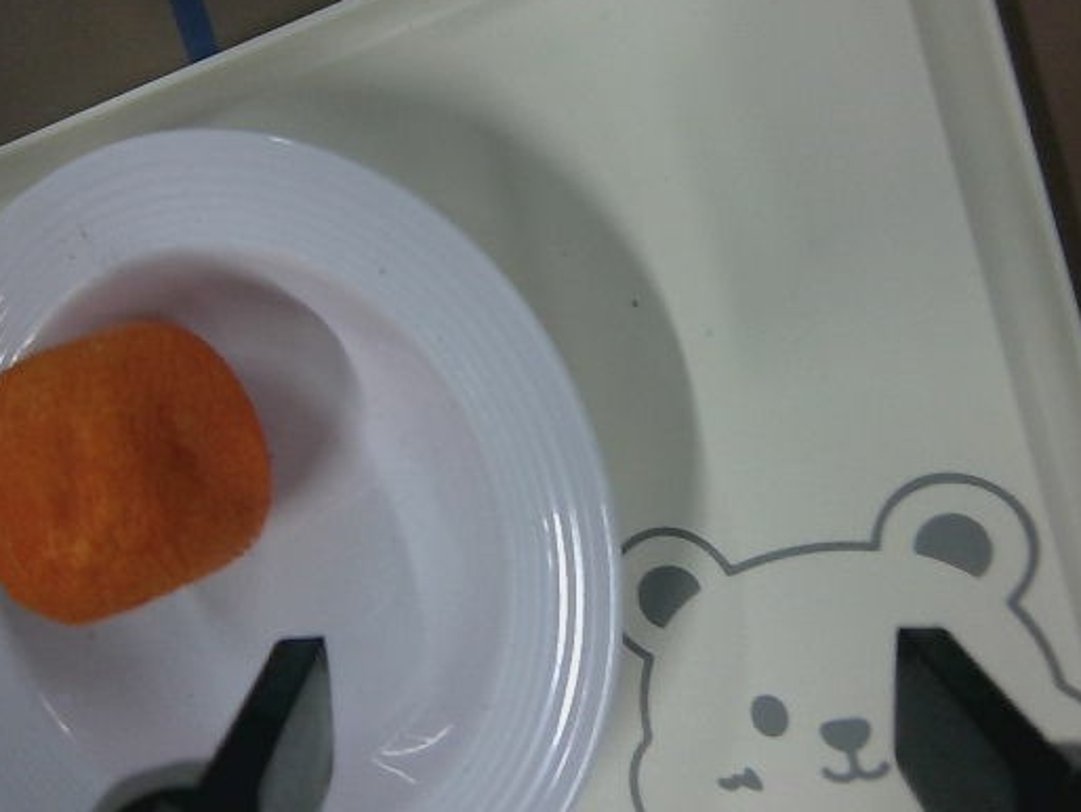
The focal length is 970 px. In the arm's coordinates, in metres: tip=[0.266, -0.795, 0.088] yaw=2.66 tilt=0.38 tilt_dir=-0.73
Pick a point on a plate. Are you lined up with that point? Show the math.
Plate: pixel (438, 537)
Where the gripper would land: (710, 540)
Error right in the image ≈ -0.074 m
Error up in the image ≈ -0.004 m
Image right, in the arm's axes = (cos(yaw), sin(yaw)) = (cos(2.66), sin(2.66)) = (-0.886, 0.463)
Image up, in the arm's axes = (-sin(yaw), cos(yaw)) = (-0.463, -0.886)
Move = error right * image right + error up * image up = -0.074 * (-0.886, 0.463) + (-0.004) * (-0.463, -0.886) = (0.067, -0.031) m
Target = tip + move = (0.266, -0.795) + (0.067, -0.031) = (0.333, -0.826) m
Length of the move = sqrt(0.067^2 + (-0.031)^2) = 0.074 m
Lined up (within 0.02 m)? 0.074 >= 0.02, so no
